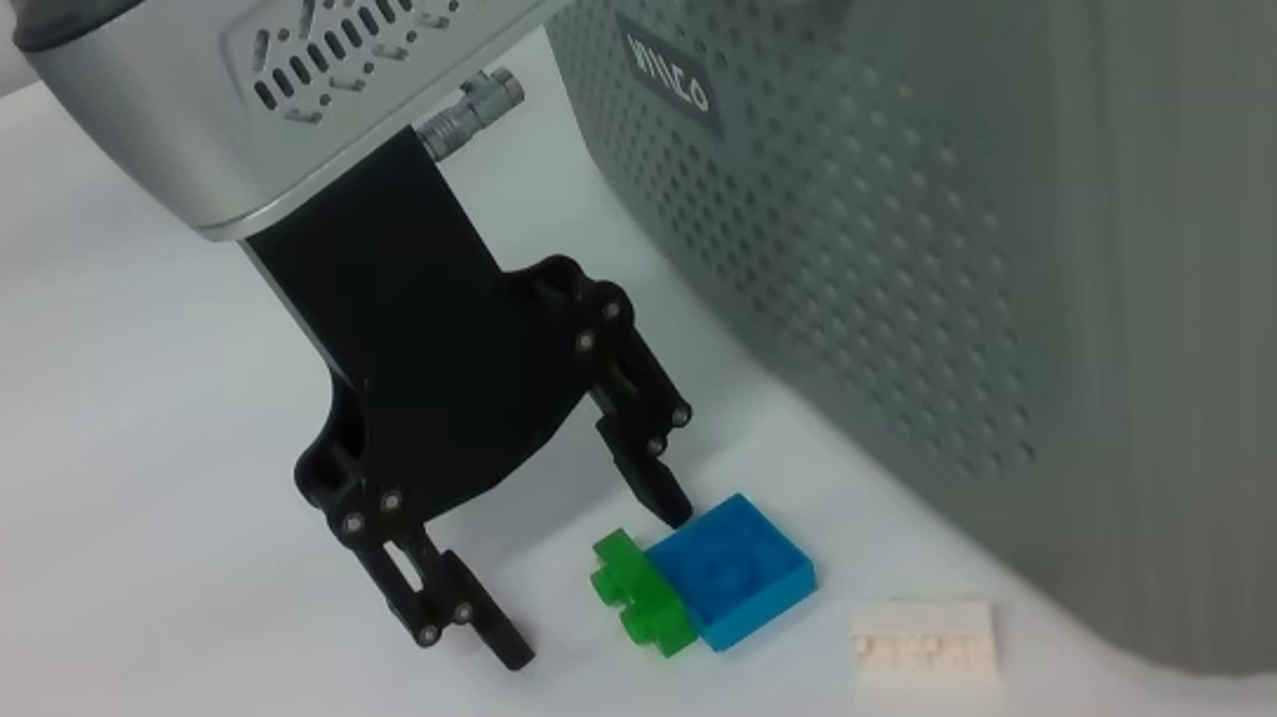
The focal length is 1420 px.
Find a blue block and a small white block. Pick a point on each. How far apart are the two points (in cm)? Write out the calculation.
Blue block: pixel (737, 572), depth: about 35.2 cm
Small white block: pixel (918, 638), depth: about 32.2 cm
Difference across the image: about 3.7 cm
Depth difference = 35.2 - 32.2 = 3.0 cm
Straight-line distance = sqrt(difference across the image^2 + depth difference^2) = sqrt(3.7^2 + 3.0^2) = 4.8 cm
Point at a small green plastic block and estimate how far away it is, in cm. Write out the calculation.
Location: (626, 579)
Edges: (598, 543), (679, 650)
Size in the image = sqrt((679 - 598)^2 + (650 - 543)^2) = 134 px
Physical size: about 3.4 cm
Depth = focal length * physical size / size in the image = 1420 * 3.4 / 134 = 36.0 cm
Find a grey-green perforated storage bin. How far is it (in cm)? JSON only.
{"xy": [955, 161], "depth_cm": 25.9}
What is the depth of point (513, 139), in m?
0.568
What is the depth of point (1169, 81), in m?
0.209
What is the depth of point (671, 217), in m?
0.433
